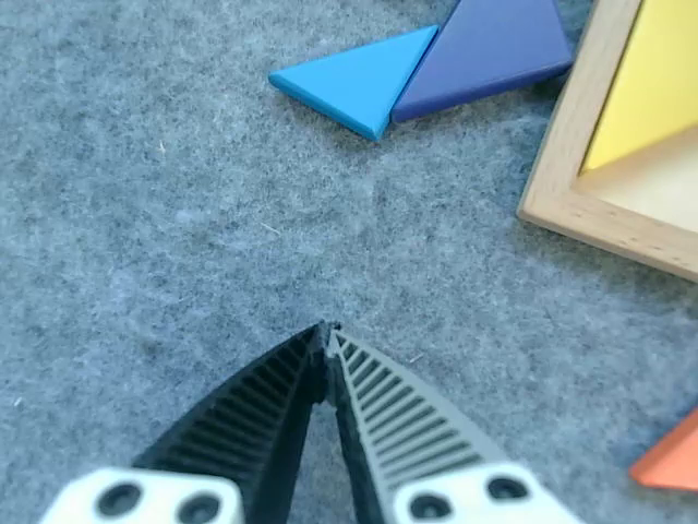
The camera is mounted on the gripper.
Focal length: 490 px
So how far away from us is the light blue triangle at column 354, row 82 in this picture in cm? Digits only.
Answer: 12.7
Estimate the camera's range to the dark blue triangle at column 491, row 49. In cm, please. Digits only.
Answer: 12.5
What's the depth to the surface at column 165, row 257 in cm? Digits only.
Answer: 14.0
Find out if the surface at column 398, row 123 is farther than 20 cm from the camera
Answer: No.
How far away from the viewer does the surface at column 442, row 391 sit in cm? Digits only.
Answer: 12.8
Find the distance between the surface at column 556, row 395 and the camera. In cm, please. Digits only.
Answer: 12.4
